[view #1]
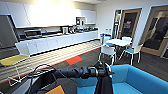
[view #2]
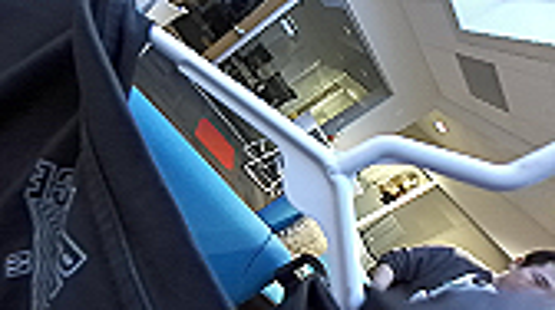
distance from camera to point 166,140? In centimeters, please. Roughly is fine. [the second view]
99 cm from the camera.
